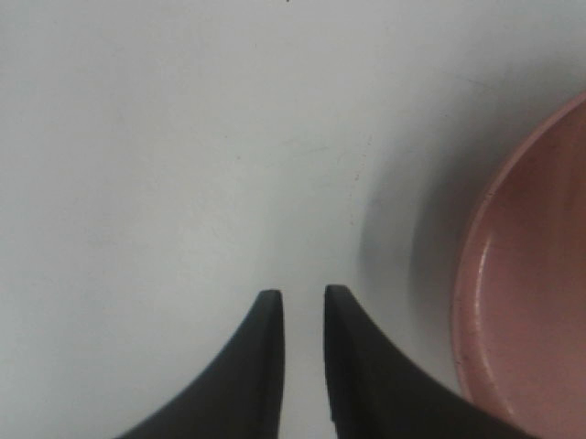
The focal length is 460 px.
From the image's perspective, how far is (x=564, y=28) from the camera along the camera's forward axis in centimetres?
21.1

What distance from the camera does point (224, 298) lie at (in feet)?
0.755

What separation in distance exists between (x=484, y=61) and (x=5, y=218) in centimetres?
24.5

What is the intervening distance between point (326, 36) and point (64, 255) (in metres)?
0.168

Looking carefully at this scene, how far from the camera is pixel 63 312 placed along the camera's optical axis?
0.232m

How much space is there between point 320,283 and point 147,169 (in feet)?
0.334

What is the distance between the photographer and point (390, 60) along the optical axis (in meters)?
0.217

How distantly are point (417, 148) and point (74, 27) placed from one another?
0.177 m

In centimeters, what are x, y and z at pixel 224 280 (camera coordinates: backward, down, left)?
(-22.9, 3.9, 3.4)

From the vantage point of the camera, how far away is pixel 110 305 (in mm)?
231

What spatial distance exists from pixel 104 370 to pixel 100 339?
0.64 inches

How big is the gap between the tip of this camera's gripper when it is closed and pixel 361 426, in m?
0.050

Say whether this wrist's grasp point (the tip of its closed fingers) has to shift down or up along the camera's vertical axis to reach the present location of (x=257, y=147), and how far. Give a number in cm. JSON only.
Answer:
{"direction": "up", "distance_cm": 5.8}

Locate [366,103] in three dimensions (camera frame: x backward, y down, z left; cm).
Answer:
(-21.9, -4.7, -3.5)

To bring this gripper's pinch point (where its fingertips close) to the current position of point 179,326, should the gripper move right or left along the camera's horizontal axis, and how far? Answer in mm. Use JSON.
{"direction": "left", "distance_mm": 57}

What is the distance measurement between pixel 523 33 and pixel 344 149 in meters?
0.097

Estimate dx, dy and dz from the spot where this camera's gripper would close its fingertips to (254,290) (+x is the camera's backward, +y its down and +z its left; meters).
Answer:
(-0.109, 0.013, 0.020)

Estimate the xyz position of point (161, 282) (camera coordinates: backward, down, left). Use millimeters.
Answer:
(-231, 40, 66)

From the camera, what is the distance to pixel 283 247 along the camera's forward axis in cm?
22.5

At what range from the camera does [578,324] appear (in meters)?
0.215

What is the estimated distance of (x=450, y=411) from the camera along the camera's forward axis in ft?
0.218

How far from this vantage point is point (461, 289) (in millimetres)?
216
